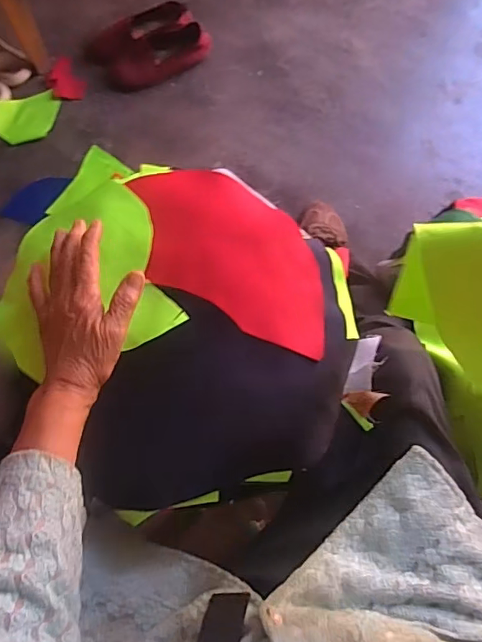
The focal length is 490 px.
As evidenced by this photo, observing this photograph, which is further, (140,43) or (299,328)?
(140,43)

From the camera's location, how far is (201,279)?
47.2cm

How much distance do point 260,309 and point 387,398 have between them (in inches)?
6.46

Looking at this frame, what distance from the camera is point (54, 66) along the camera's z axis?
1.059m

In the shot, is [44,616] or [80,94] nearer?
[44,616]

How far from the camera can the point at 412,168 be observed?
3.524 feet

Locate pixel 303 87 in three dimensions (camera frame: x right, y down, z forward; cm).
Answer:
(13.5, -51.8, 111.3)

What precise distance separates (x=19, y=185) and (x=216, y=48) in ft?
1.757

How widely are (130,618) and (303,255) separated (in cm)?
36.8

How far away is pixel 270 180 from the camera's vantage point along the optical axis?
1025 millimetres

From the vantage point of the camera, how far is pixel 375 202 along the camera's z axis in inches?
41.38

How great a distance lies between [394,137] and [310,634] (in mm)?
986

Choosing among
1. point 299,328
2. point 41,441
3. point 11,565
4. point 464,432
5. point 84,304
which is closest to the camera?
point 11,565

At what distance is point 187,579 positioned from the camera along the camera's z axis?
0.454 m

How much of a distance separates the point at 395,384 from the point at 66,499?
333 mm

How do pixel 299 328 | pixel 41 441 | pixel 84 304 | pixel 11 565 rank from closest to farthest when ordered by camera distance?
pixel 11 565 → pixel 41 441 → pixel 84 304 → pixel 299 328

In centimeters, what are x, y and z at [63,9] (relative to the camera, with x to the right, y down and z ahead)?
(-40.6, -71.2, 108.0)

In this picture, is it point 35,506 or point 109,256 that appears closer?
point 35,506

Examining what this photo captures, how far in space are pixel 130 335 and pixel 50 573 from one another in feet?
0.674

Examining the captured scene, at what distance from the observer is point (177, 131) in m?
1.034

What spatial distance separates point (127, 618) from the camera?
1.409 ft

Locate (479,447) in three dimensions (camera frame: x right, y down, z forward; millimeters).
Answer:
(260, 139, 580)

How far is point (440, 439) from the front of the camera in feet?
1.652
